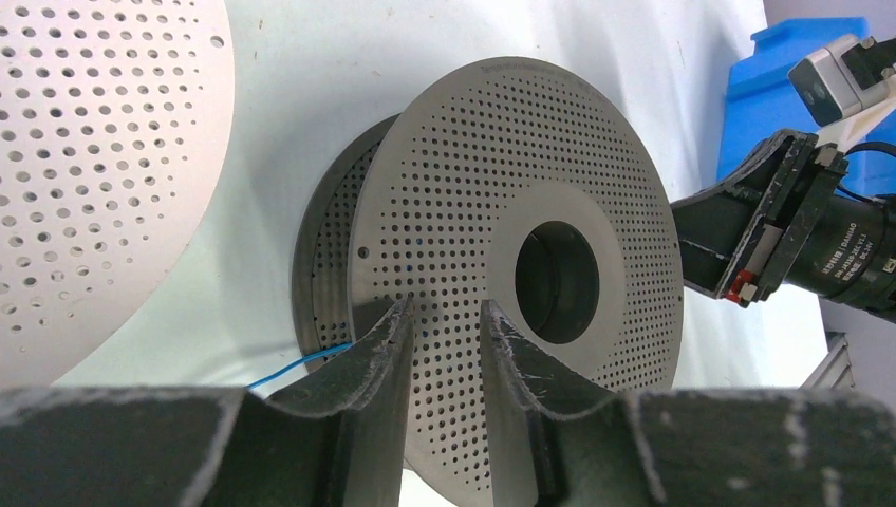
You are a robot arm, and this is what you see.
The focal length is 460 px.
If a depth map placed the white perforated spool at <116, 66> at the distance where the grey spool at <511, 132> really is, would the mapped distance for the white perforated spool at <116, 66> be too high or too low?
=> Too high
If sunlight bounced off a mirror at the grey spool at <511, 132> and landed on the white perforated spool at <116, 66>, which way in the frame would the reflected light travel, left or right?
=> Left
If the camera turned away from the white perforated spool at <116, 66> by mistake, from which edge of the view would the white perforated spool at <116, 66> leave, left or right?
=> Left
